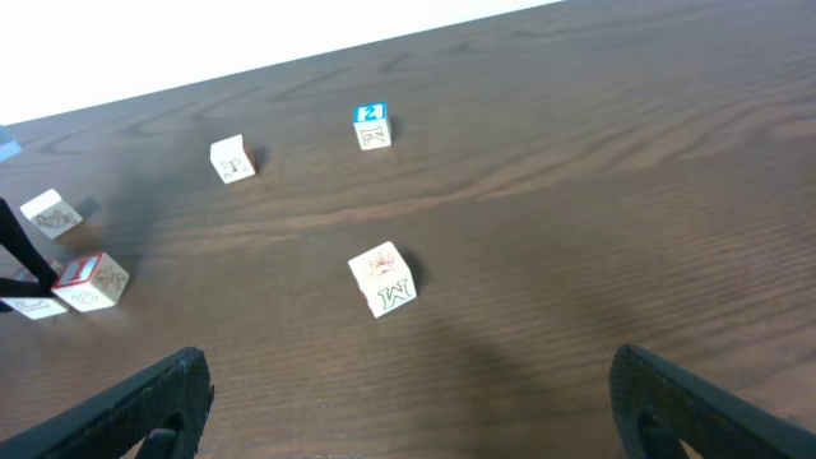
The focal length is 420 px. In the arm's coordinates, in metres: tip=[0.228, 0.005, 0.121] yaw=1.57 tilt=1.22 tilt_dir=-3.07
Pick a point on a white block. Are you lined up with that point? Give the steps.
White block: pixel (231, 160)
Where the gripper would land if lowered vertically: below the picture
Offset right in the picture ≈ -0.182 m
Offset up in the picture ≈ 0.266 m
Picture right, in the arm's axes = (cos(yaw), sin(yaw)) = (cos(1.57), sin(1.57)) = (0.001, 1.000)
Picture up, in the arm's axes = (-sin(yaw), cos(yaw)) = (-1.000, 0.001)
Move = offset right × picture right + offset up × picture up = -0.182 × (0.001, 1.000) + 0.266 × (-1.000, 0.001) = (-0.266, -0.182) m
Goal = tip + move = (0.228, 0.005) + (-0.266, -0.182) = (-0.038, -0.177) m
Length of the move = √((-0.266)² + (-0.182)²) = 0.322 m
Lined up (within 0.02 m)? 0.322 ≥ 0.02, so no
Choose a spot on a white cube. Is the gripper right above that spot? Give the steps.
White cube: pixel (372, 126)
Where the gripper would land if lowered vertically: below the picture
Offset right in the picture ≈ -0.051 m
Offset up in the picture ≈ 0.285 m
Picture right, in the arm's axes = (cos(yaw), sin(yaw)) = (cos(1.57), sin(1.57)) = (0.001, 1.000)
Picture up, in the arm's axes = (-sin(yaw), cos(yaw)) = (-1.000, 0.001)
Move = offset right × picture right + offset up × picture up = -0.051 × (0.001, 1.000) + 0.285 × (-1.000, 0.001) = (-0.285, -0.051) m
Goal = tip + move = (0.228, 0.005) + (-0.285, -0.051) = (-0.057, -0.046) m
Length of the move = √((-0.285)² + (-0.051)²) = 0.290 m
Lined up (within 0.02 m)? 0.290 ≥ 0.02, so no
